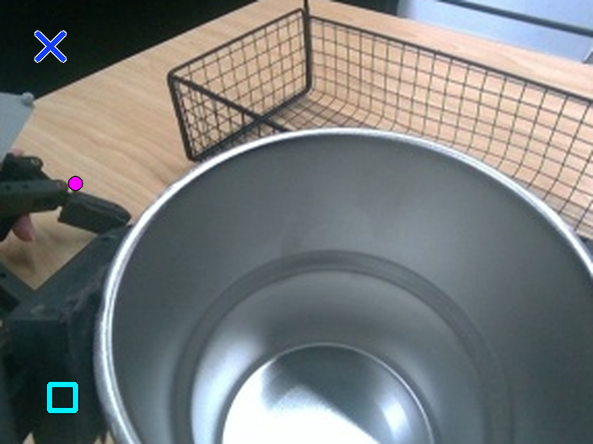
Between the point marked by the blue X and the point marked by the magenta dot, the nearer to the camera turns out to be the point marked by the magenta dot.
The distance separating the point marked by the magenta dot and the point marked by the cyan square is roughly 33.1 cm.
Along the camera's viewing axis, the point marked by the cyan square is 6.6 cm out.
